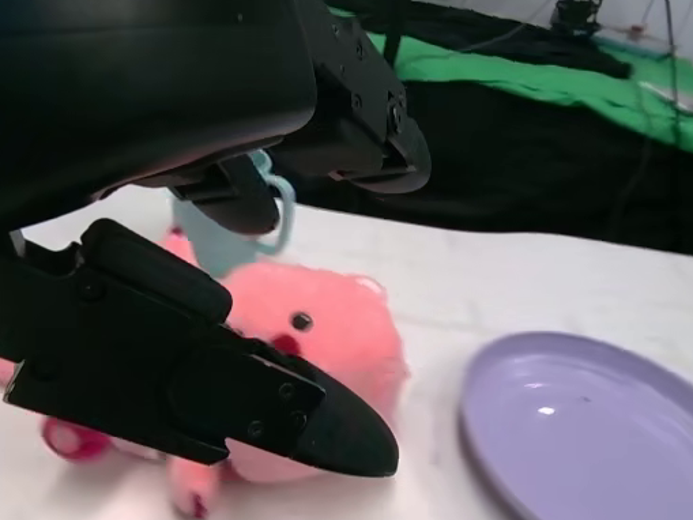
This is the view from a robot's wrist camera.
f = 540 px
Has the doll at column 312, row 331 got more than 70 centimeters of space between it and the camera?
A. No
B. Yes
A. No

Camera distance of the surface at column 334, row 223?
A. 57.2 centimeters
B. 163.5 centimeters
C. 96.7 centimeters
A. 57.2 centimeters

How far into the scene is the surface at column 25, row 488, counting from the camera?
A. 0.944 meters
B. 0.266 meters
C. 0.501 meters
B. 0.266 meters

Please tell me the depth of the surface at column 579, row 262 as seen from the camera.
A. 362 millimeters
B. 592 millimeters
B. 592 millimeters

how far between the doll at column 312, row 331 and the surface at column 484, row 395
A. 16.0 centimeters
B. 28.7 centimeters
A. 16.0 centimeters

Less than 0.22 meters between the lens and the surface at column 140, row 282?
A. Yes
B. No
A. Yes

